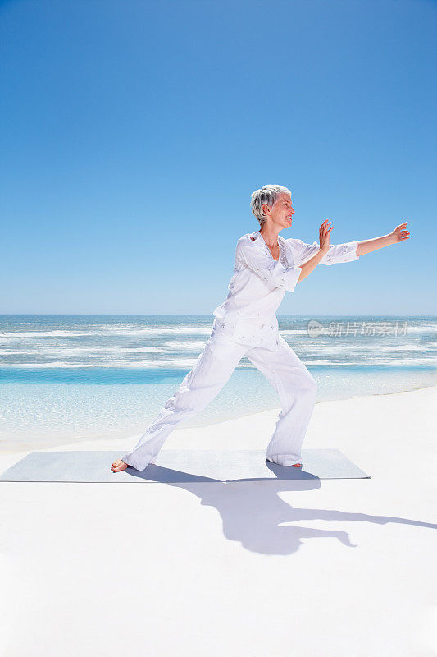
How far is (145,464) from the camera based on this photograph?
10.2ft

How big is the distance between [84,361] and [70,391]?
187 inches

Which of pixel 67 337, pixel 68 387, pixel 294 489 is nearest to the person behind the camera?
pixel 294 489

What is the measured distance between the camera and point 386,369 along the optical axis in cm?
1038

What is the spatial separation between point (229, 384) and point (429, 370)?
197 inches

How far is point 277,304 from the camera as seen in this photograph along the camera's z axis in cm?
311

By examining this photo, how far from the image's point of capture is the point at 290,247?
127 inches

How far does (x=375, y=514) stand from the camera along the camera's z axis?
96.0 inches

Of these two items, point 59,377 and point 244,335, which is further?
point 59,377

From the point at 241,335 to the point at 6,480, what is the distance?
1.71m

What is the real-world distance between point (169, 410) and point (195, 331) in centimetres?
2561

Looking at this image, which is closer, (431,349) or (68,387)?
(68,387)

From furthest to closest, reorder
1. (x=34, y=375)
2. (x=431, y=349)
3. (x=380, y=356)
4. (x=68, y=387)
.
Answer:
(x=431, y=349) > (x=380, y=356) > (x=34, y=375) > (x=68, y=387)

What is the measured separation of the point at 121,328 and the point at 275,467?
29774 millimetres

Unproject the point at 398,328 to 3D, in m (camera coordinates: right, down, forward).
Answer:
(12.88, 0.03, 33.84)

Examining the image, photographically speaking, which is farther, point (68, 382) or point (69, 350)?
point (69, 350)

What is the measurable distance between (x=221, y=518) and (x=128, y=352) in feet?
41.2

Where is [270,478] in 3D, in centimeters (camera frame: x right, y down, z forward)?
(33, 95, 300)

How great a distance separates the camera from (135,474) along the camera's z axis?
3045mm

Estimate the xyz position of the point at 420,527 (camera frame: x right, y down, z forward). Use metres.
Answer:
(0.97, 0.96, 2.28)

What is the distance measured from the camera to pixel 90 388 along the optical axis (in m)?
7.70

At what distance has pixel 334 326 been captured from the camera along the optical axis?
38875 mm

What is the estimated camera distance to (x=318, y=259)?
9.12 feet
